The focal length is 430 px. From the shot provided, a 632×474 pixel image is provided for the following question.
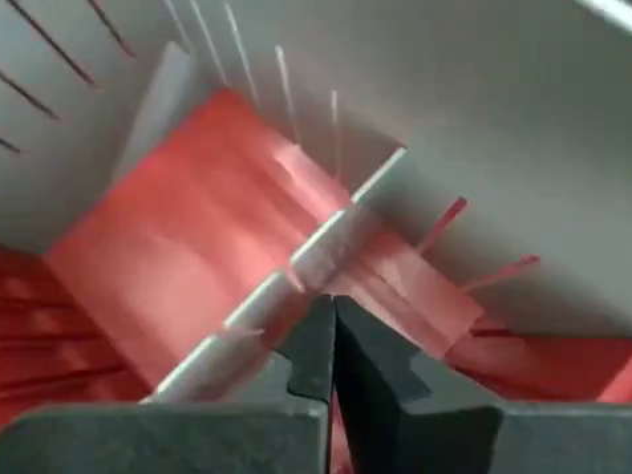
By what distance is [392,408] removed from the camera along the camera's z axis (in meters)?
0.061

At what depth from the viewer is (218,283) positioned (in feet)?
1.082

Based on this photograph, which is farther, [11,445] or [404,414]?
[404,414]

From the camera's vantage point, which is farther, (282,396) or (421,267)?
(421,267)

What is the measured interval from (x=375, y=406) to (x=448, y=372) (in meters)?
0.013

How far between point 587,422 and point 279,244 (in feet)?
0.937

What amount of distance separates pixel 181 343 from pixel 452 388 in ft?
0.958

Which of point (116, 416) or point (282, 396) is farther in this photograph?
point (282, 396)

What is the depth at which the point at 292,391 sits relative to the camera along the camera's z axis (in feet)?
0.198

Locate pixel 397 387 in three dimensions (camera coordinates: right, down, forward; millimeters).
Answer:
(12, 22, 63)

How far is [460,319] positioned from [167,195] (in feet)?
0.759

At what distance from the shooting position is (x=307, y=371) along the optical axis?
67mm

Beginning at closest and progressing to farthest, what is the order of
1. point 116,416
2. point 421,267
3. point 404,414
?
point 116,416
point 404,414
point 421,267

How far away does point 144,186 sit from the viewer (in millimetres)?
336

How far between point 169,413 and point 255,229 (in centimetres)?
29.0

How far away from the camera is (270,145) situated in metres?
0.335

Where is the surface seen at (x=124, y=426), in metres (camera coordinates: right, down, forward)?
(-0.016, 0.016, 0.034)

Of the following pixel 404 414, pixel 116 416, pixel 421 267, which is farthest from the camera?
pixel 421 267

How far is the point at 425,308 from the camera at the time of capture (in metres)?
0.285

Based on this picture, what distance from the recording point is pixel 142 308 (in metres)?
0.328

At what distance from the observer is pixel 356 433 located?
8.0 centimetres

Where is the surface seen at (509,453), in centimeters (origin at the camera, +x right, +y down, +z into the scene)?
(1.6, 1.8, 3.7)
